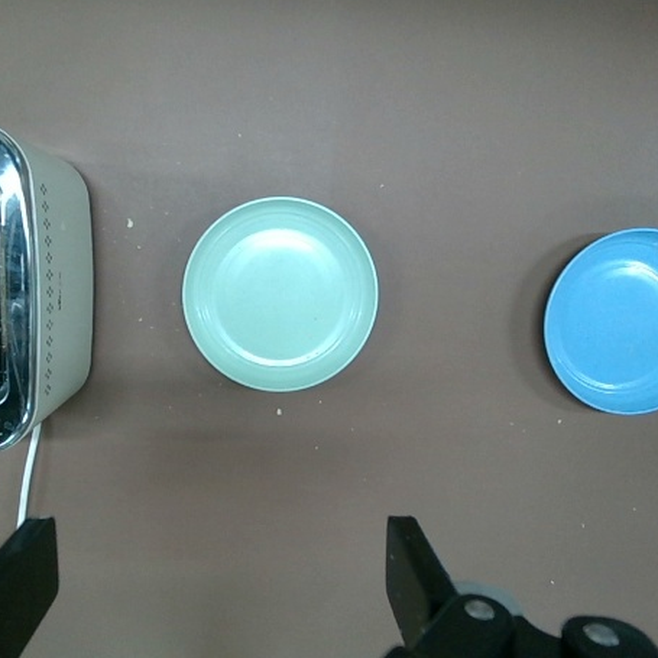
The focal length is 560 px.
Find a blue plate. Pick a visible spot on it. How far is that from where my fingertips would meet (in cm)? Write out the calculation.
Where the fingertips would meet: pixel (223, 528), depth ≈ 16.4 cm
Blue plate: pixel (632, 307), depth ≈ 59.3 cm
Forward = object depth - fingertip depth = 59.3 - 16.4 = 42.9 cm
Right of the fingertips ≈ 40.9 cm
Down from the fingertips ≈ -7.3 cm
Straight-line distance = √(forward² + right² + down²) = √(42.9² + 40.9² + (-7.3)²) = 59.7 cm
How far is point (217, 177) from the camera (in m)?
0.575
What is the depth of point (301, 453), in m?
0.613
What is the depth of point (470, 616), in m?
0.102
